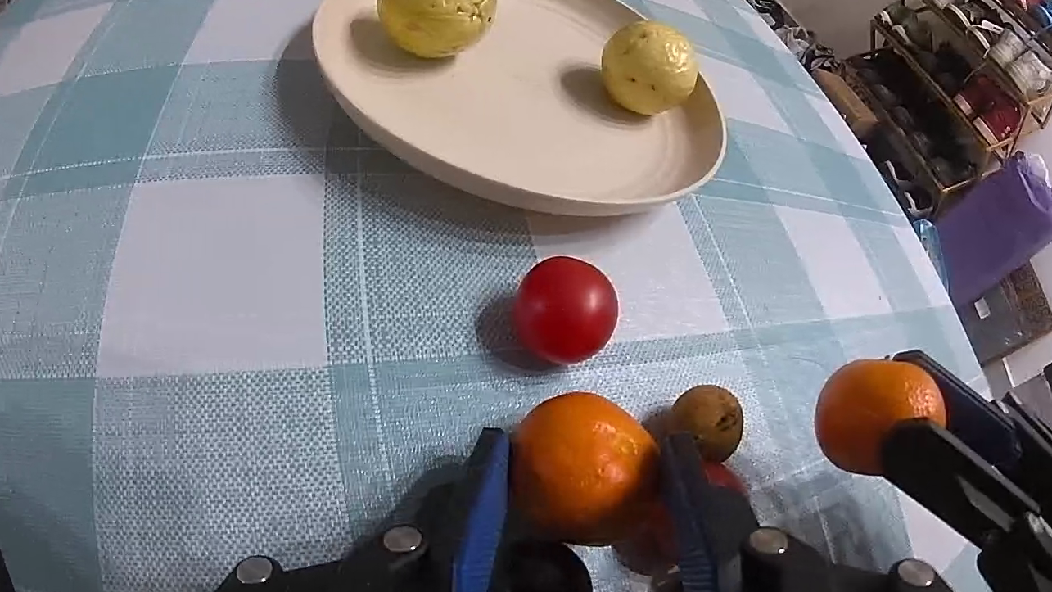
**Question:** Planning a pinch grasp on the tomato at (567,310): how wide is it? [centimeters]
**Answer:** About 3.6 cm.

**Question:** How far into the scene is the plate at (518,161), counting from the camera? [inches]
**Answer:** About 8.9 in.

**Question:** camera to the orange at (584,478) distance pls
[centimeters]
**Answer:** About 12.1 cm.

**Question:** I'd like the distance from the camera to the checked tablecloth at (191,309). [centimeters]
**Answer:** About 13.4 cm.

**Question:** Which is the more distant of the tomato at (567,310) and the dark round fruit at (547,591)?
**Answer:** The tomato.

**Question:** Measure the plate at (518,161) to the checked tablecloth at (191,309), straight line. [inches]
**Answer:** About 6.1 in.

